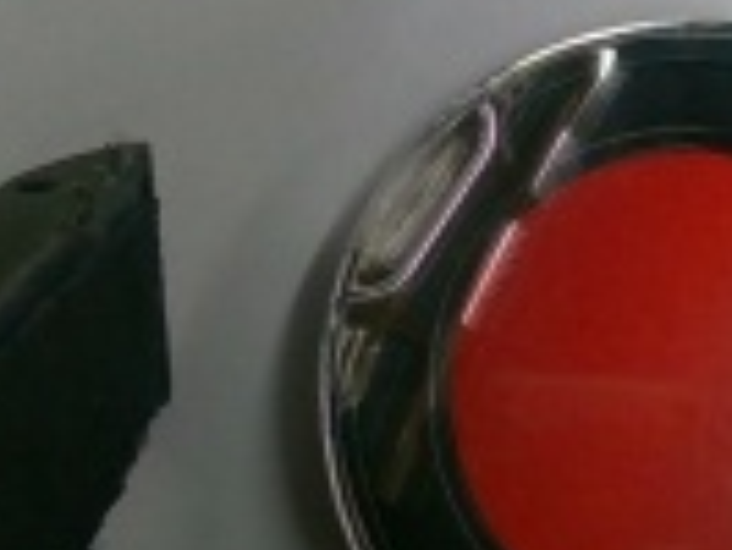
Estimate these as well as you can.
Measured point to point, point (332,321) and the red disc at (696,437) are 3.2 cm apart.
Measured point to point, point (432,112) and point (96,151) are 3.1 cm apart.
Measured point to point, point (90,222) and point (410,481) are 3.5 cm apart.
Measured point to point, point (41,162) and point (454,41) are 4.1 cm apart.
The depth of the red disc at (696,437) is 9.8 cm.
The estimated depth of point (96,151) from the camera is 11.4 cm.
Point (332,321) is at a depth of 10.3 cm.
